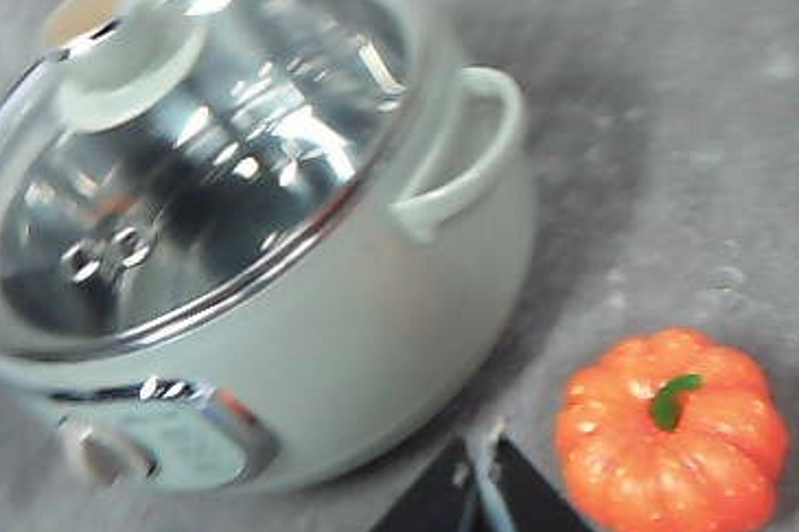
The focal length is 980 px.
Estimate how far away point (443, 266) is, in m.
0.382
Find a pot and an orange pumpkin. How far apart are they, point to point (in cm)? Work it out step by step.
Pot: pixel (235, 235), depth ≈ 54.0 cm
Orange pumpkin: pixel (668, 428), depth ≈ 33.8 cm
Gap in the image plane ≈ 21.2 cm
Depth gap = 54.0 − 33.8 = 20.2 cm
Distance = √(gap in the image plane² + depth gap²) = √(21.2² + 20.2²) = 29.3 cm
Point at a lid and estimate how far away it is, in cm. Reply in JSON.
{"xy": [202, 114], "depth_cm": 51.3}
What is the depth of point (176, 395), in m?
0.360
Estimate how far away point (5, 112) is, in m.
0.477
